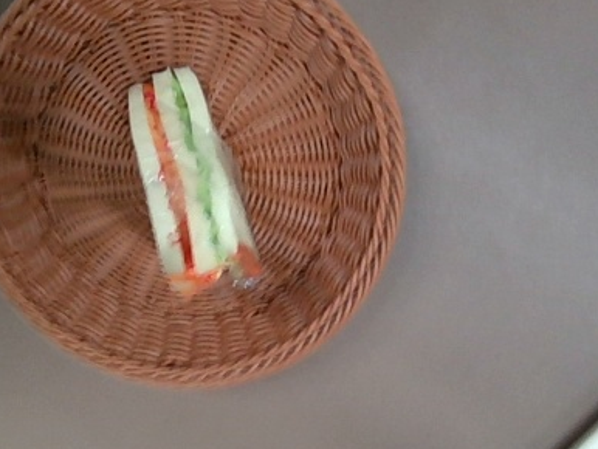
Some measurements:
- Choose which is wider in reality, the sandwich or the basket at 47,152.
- The basket.
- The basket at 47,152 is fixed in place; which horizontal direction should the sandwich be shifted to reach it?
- Left.
